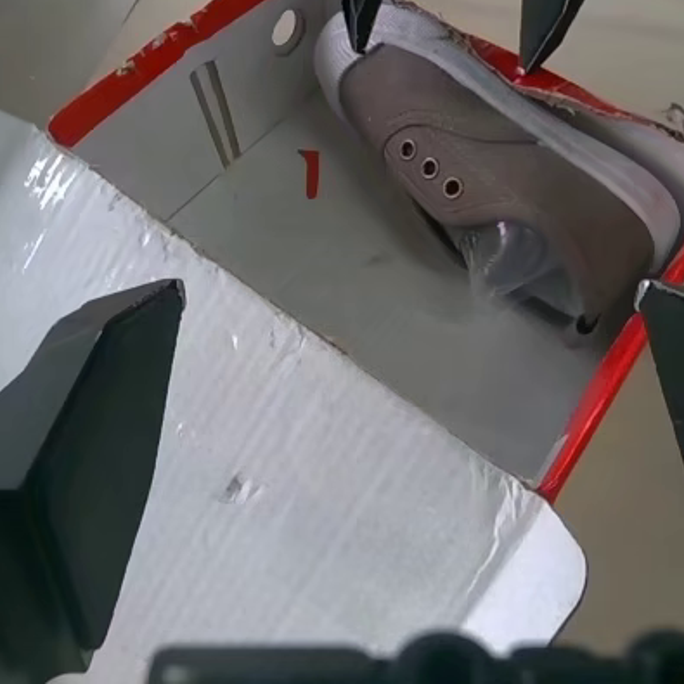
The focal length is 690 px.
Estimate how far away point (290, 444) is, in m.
0.173
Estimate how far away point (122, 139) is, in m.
0.260
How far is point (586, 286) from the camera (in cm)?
22.9
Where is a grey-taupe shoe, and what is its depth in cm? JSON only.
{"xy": [554, 217], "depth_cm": 23.0}
